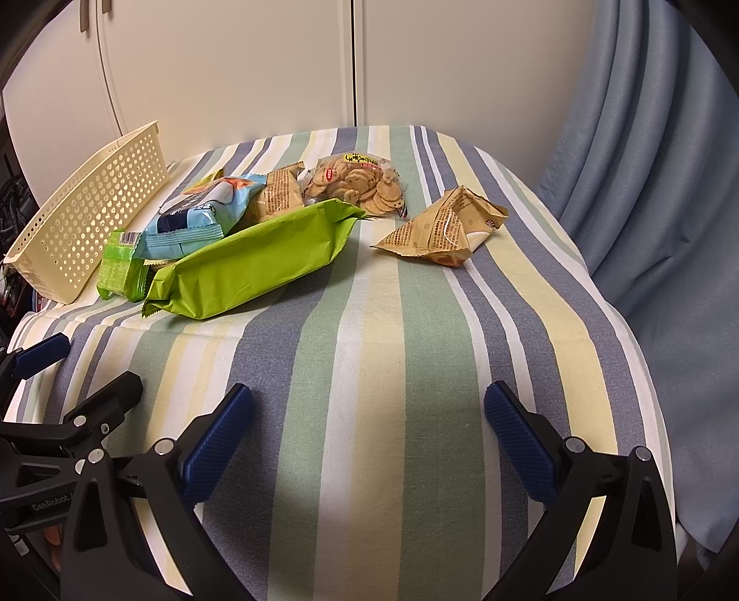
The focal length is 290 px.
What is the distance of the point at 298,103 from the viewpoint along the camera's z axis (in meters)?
0.338

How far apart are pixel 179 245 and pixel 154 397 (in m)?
0.093

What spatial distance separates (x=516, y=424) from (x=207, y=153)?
522 millimetres

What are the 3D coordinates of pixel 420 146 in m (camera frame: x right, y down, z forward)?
(0.070, -0.217, 0.340)

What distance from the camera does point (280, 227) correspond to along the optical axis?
0.139m

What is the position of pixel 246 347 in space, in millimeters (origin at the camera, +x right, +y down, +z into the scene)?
(-56, 19, 121)

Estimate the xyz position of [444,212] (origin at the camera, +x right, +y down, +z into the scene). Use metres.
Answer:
(0.051, -0.063, 0.182)

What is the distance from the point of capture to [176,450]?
61 millimetres

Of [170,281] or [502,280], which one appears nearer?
[170,281]

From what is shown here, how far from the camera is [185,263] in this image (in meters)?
0.121

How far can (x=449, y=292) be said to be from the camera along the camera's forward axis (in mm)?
159

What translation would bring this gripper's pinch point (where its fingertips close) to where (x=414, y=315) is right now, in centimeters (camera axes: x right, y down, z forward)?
(2.1, -3.2, 0.8)

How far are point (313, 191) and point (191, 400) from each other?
0.183 meters

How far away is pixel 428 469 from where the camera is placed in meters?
0.089

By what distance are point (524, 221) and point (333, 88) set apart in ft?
1.054

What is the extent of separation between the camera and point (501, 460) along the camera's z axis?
8.8cm

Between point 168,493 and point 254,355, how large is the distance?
7.7 cm

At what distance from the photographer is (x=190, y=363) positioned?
0.380ft

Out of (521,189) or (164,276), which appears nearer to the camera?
(164,276)

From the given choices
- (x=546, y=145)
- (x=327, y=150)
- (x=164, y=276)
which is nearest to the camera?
(x=164, y=276)

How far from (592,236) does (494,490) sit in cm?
40.5

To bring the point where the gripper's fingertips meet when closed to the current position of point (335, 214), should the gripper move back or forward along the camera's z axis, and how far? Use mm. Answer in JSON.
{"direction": "forward", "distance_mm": 24}

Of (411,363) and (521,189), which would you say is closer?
(411,363)

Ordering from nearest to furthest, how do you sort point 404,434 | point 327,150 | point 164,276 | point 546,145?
point 404,434 → point 164,276 → point 327,150 → point 546,145

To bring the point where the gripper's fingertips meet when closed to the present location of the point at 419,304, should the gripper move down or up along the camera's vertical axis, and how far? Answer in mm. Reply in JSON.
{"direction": "up", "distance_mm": 37}

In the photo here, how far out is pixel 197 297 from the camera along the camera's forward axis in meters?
0.130

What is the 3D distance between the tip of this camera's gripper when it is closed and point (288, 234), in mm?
87
